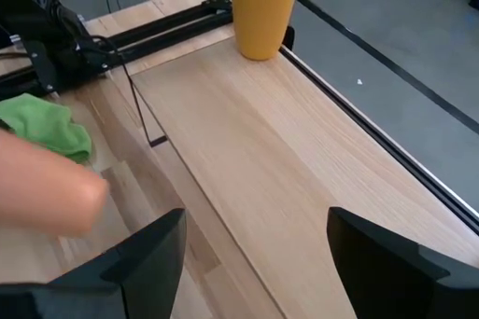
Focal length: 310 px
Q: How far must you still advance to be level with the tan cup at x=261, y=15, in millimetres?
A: 315 mm
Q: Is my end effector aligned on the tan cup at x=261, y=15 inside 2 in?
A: no
